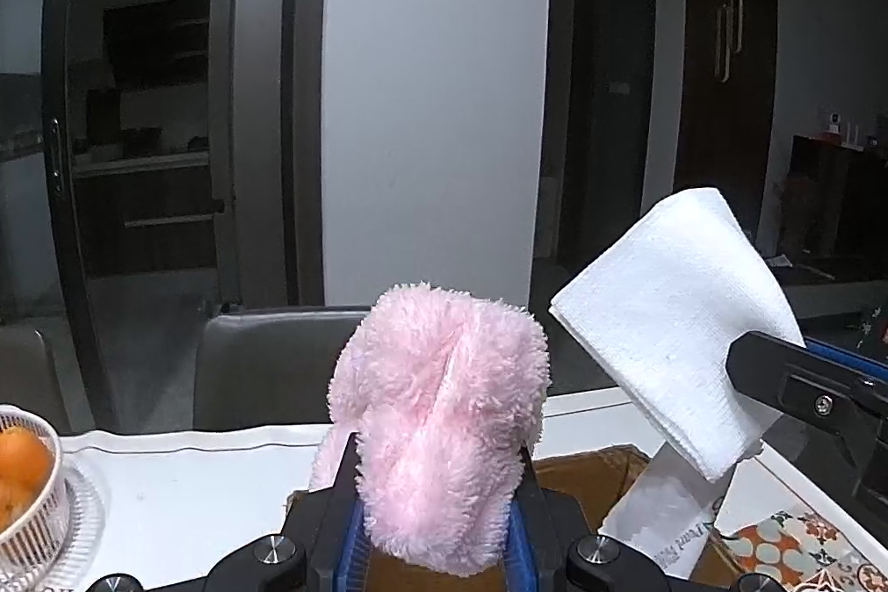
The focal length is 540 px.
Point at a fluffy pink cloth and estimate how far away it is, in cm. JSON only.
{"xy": [438, 382], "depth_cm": 9.6}
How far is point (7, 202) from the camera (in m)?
1.196
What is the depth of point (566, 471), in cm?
33.5
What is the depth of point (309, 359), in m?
0.649
